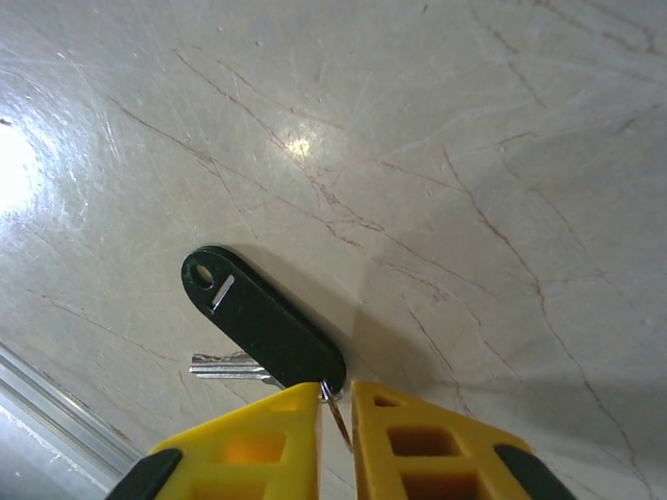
you're the gripper. is the black key fob at (225, 289) less than 0.9 inches from your fingertips?
(A) No
(B) Yes
(A) No
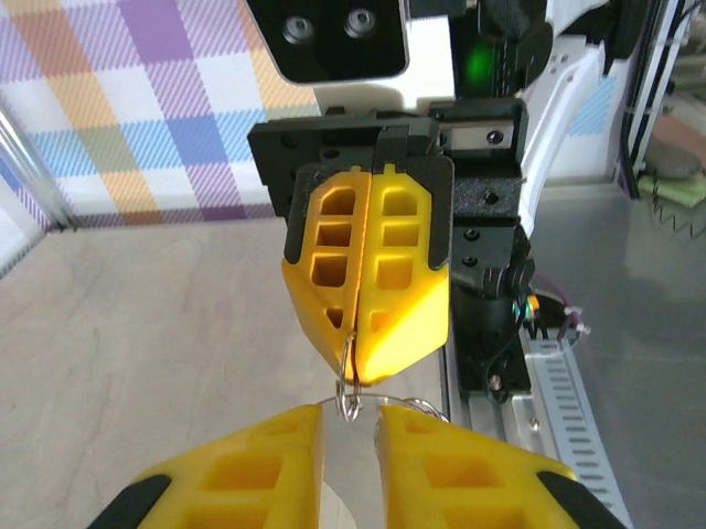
you're the gripper. is the green light at (479, 63) less than 21 inches from your fingertips?
(A) No
(B) Yes
(B) Yes
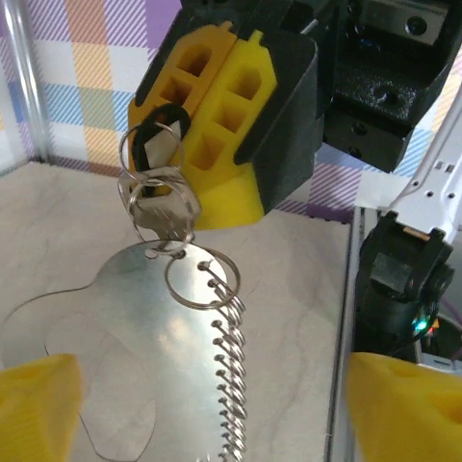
you're the gripper. is the silver key at (170, 216) less than 4 inches from your fingertips?
(A) No
(B) Yes
(B) Yes
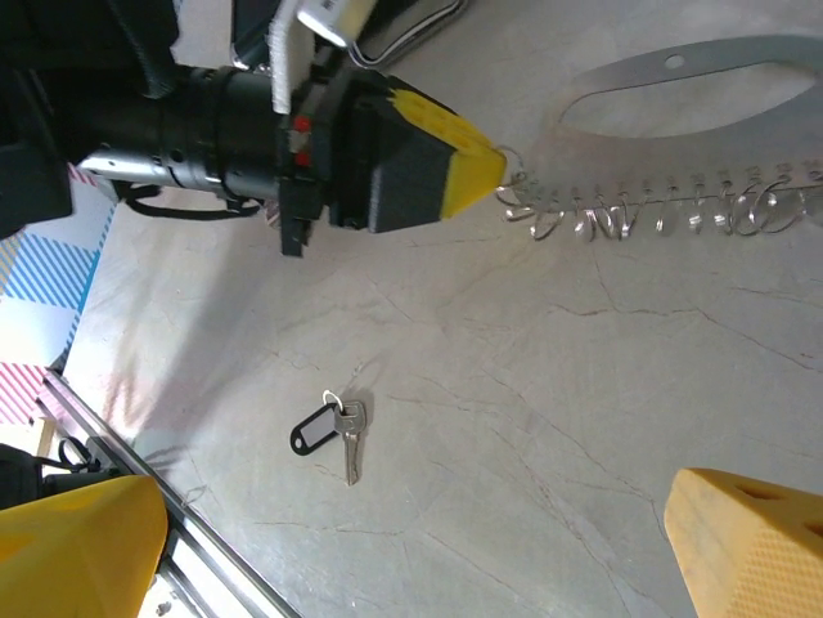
you're the gripper. is the key at (350, 415) less than 4.5 inches from your fingertips?
(A) No
(B) Yes
(A) No
